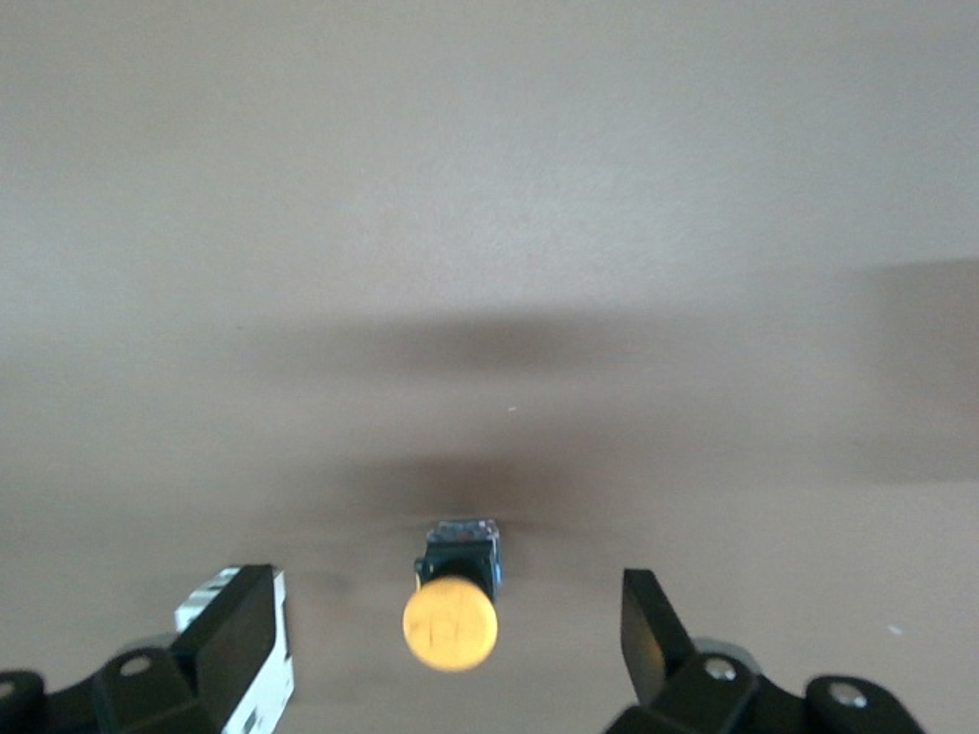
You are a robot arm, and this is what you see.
Is the separation between the yellow button at <452, 620> and the tool tip below 17 cm?
Answer: Yes
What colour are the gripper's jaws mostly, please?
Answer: The gripper's jaws are mostly black.
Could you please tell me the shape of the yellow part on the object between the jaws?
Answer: The yellow part is round, like a disc.
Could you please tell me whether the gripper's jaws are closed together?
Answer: No, they are apart.
